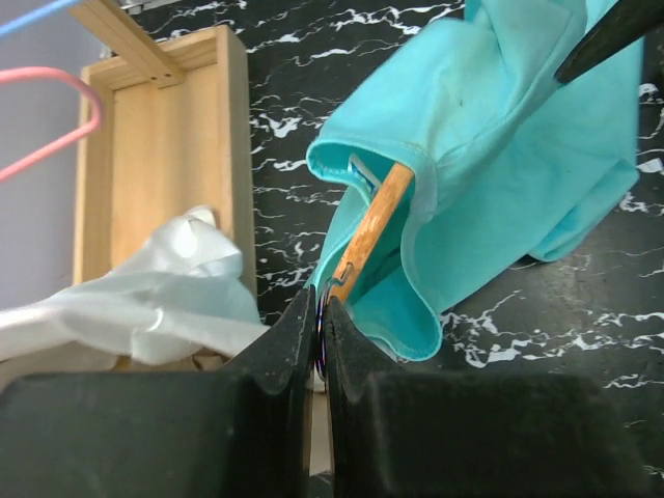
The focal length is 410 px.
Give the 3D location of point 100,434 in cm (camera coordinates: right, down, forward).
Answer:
(-1.7, 1.4, 3.1)

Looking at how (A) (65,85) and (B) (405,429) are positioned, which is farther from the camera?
(A) (65,85)

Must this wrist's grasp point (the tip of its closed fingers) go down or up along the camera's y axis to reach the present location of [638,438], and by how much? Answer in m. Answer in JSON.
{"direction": "down", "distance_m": 0.152}

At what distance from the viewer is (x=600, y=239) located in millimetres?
401

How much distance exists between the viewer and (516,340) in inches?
16.14

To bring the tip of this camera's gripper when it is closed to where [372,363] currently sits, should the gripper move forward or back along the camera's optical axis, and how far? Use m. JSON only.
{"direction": "back", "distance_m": 0.065}

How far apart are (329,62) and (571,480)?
21.74 inches

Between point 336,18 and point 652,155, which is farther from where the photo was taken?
point 336,18

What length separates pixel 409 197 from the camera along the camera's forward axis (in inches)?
8.19

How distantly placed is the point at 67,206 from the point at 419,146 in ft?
1.812

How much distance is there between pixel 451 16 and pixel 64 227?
1.894ft

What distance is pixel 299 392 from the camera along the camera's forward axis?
6.9 centimetres

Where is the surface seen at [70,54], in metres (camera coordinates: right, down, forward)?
(-0.378, -0.293, 0.597)

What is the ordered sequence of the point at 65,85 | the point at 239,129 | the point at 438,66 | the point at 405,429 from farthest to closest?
the point at 65,85, the point at 239,129, the point at 438,66, the point at 405,429

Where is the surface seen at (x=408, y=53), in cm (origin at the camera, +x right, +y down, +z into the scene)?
(4.7, -11.0, 22.5)

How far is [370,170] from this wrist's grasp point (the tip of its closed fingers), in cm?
8.7

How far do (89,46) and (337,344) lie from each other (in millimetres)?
735

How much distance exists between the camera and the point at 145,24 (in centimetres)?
62.0

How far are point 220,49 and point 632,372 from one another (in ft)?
1.878

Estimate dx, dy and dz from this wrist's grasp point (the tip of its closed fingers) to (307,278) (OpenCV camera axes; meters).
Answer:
(-0.018, 0.013, 0.335)

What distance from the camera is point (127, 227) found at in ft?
1.859

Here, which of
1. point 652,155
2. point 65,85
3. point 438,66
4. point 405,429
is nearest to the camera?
point 405,429

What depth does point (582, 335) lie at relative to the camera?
39.4cm

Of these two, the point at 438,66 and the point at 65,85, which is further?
the point at 65,85

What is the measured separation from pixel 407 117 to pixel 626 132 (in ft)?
1.042

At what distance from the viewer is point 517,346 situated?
409 mm

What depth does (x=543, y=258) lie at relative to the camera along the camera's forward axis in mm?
381
